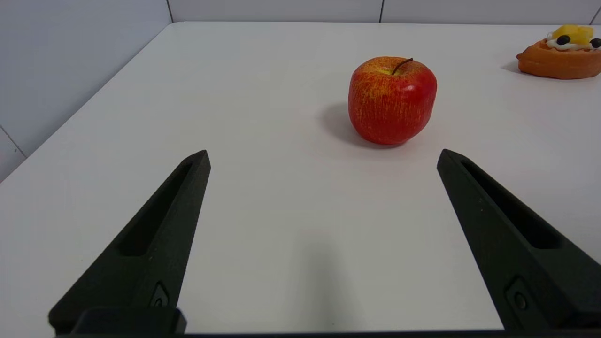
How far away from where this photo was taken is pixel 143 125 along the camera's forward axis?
319mm

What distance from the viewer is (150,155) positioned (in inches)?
11.08

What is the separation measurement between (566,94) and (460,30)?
248 millimetres

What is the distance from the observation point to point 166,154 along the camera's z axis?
0.28 meters

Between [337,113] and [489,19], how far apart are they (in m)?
0.46

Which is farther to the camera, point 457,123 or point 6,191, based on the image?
point 457,123

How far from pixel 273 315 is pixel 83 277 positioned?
0.413 ft

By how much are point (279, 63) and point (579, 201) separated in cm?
37.2

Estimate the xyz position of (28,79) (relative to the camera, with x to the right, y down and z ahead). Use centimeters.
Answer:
(-26.7, -9.1, 29.0)

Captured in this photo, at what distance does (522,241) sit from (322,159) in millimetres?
208

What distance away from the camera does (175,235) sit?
0.282 feet

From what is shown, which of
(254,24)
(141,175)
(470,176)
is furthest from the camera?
(254,24)

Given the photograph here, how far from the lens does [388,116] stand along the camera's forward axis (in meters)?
0.26

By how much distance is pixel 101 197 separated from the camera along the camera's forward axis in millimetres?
241

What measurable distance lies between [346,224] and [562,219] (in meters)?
0.16

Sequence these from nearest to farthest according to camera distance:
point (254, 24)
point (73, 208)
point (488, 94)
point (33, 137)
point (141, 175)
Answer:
1. point (73, 208)
2. point (141, 175)
3. point (33, 137)
4. point (488, 94)
5. point (254, 24)

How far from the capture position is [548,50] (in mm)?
388

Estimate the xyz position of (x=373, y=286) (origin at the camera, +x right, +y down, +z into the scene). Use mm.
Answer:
(43, 70, 187)

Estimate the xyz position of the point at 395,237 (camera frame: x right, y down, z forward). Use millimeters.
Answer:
(64, 46, 215)

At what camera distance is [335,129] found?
1.028 ft

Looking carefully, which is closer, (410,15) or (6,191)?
(6,191)

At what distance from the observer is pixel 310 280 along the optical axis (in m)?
0.19
